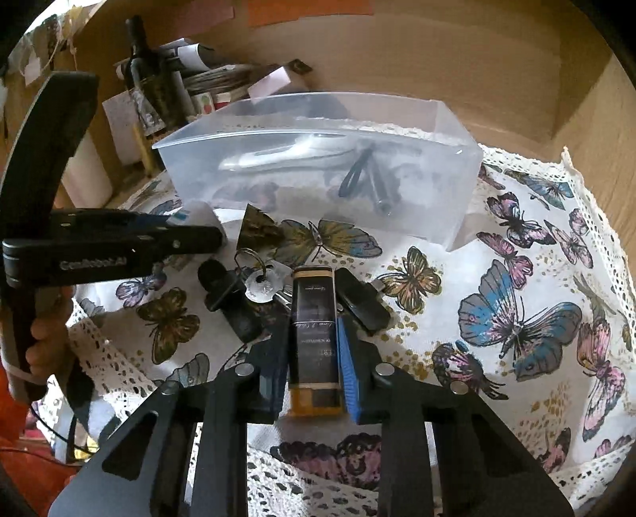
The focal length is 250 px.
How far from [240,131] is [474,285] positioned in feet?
0.601

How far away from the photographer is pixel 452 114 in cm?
15.6

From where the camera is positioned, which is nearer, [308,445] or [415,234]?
[308,445]

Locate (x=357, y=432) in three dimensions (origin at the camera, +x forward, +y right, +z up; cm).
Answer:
(8.8, 2.0, -7.4)

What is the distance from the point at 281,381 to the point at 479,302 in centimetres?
12.4

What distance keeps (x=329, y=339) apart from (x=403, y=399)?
51 mm

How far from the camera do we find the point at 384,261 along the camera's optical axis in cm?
15.3

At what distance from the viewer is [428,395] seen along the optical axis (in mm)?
65

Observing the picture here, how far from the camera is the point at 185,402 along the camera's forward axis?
0.207ft

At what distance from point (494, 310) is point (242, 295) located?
153 millimetres

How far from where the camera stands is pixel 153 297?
0.151 metres

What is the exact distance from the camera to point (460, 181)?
0.389 ft

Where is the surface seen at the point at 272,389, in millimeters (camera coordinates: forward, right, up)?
(70, -13, -40)

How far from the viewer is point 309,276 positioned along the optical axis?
132 millimetres

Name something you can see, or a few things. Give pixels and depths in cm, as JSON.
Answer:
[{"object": "black key fob", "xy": [229, 294], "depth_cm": 12.4}, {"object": "dark bottle", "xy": [153, 90], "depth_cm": 23.0}]

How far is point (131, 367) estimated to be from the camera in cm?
11.3

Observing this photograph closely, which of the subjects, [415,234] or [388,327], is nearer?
[388,327]

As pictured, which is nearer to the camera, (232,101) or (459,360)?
(459,360)
